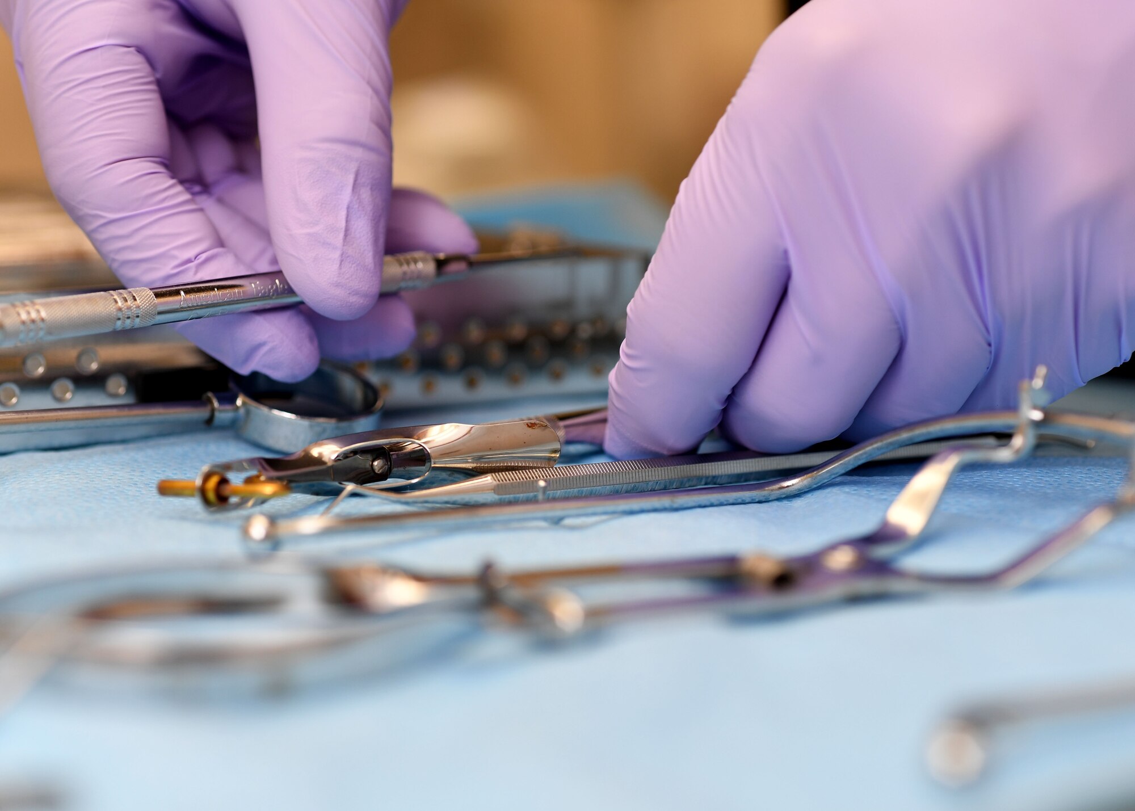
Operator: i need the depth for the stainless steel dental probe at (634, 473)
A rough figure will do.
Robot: 302mm or so.
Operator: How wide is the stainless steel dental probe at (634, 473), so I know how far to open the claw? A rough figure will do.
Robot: I'd put it at 6mm.
